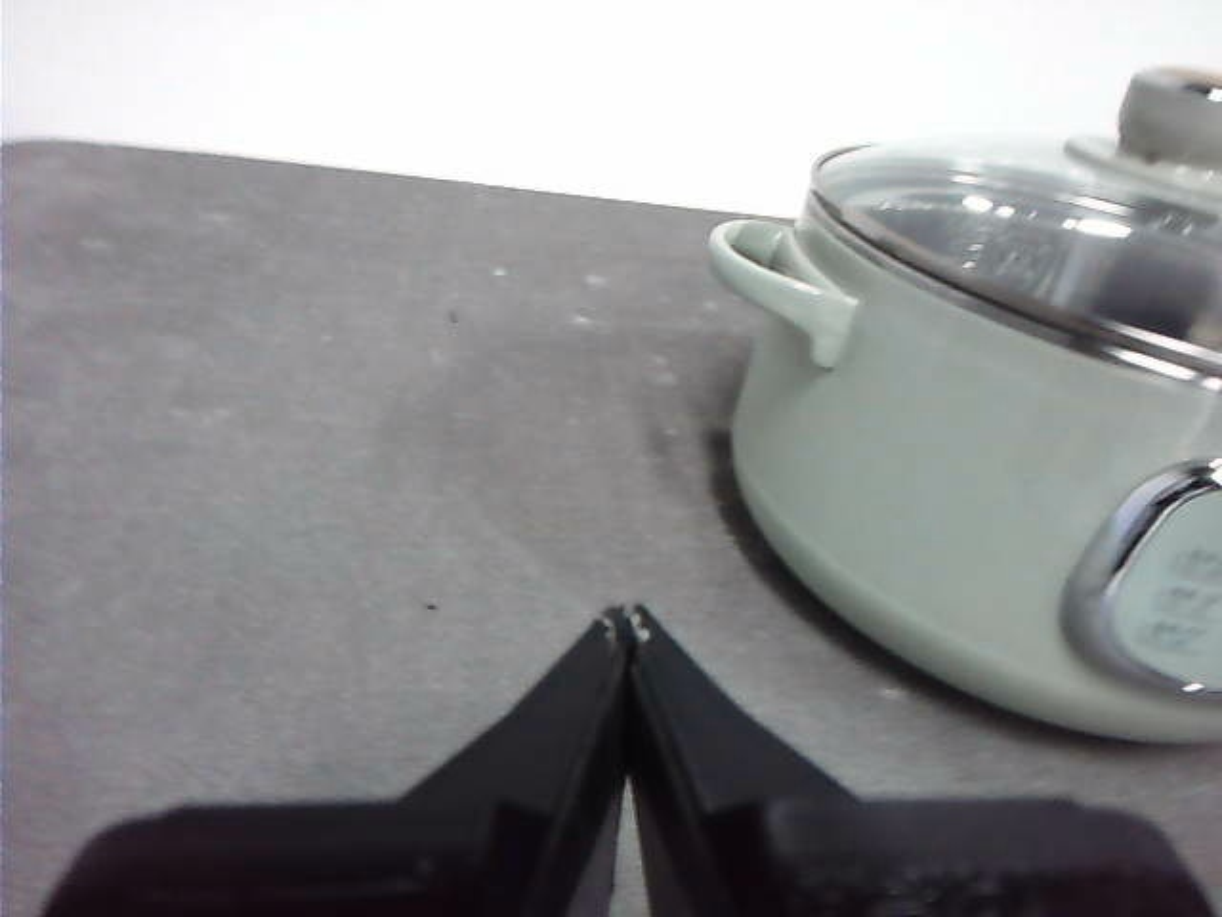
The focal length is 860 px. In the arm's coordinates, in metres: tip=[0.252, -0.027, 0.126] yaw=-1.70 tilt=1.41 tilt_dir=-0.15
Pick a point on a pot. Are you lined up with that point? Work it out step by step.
Pot: at (978, 419)
Where the gripper would land if it went straight down: below the image
Offset right in the image ~ 0.103 m
Offset up in the image ~ 0.121 m
Image right, in the arm's axes = (cos(yaw), sin(yaw)) = (cos(-1.70), sin(-1.70)) = (-0.129, -0.992)
Image up, in the arm's axes = (-sin(yaw), cos(yaw)) = (0.992, -0.129)
Move = offset right * image right + offset up * image up = 0.103 * (-0.129, -0.992) + 0.121 * (0.992, -0.129) = (0.107, -0.118) m
Target = tip + move = (0.252, -0.027) + (0.107, -0.118) = (0.359, -0.145) m
Distance to move = sqrt(0.107**2 + (-0.118)**2) = 0.159 m
Lined up (within 0.02 m)? 0.159 >= 0.02, so no
